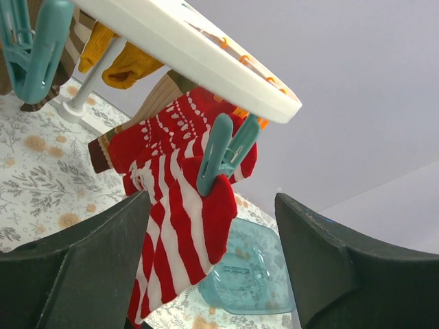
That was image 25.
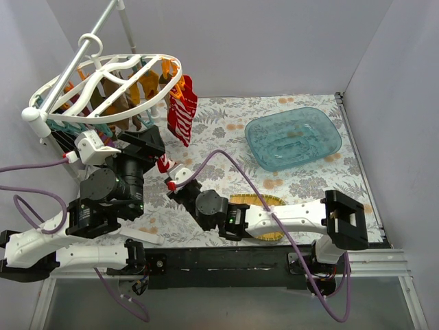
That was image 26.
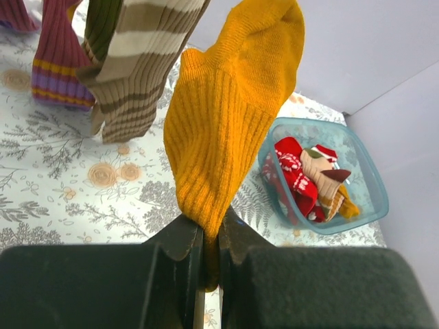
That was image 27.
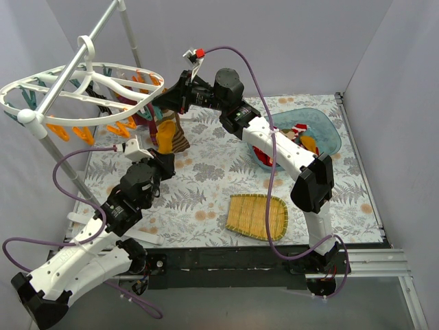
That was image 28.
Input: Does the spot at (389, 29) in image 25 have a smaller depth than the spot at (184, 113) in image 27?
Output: No
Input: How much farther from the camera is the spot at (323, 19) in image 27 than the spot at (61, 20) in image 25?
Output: 0.497 m
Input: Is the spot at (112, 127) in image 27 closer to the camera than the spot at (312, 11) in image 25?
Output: Yes
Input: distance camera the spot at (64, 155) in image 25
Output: 0.582 m
